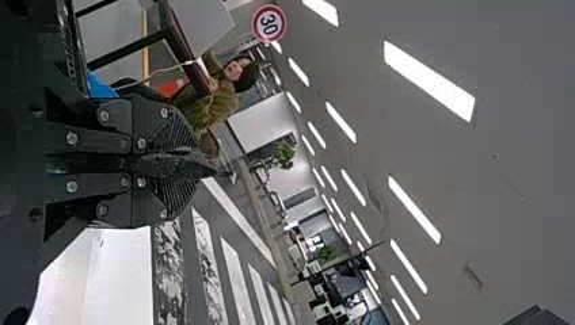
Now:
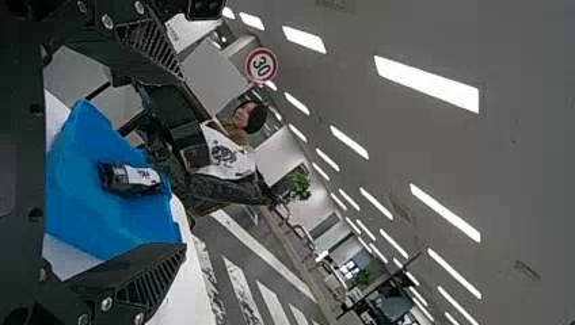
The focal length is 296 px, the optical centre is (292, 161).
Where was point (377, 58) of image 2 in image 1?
[386, 44]
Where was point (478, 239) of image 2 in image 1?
[437, 240]
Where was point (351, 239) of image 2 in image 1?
[323, 215]
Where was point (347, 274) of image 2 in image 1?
[312, 247]
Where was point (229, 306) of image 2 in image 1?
[188, 255]
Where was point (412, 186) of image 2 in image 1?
[391, 179]
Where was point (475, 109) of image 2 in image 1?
[467, 117]
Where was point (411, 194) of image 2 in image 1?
[388, 186]
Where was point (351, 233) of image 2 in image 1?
[324, 210]
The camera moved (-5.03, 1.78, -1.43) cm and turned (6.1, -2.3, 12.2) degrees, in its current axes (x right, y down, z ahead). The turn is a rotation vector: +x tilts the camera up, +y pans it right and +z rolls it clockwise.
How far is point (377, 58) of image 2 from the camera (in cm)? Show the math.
In image 1: (386, 44)
Lens distortion: small
Without the rotation = (386, 44) rotated by (-6.1, 2.3, -12.2) degrees = (372, 60)
Shift in x = 372 - 377 = -5 px, too small to triangulate
Estimated depth ~ 324.3 cm
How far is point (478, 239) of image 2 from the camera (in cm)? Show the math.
In image 1: (437, 240)
Lens distortion: small
Without the rotation = (437, 240) rotated by (-6.1, 2.3, -12.2) degrees = (474, 241)
Shift in x = 474 - 478 = -4 px, too small to triangulate
Estimated depth ~ 397.9 cm
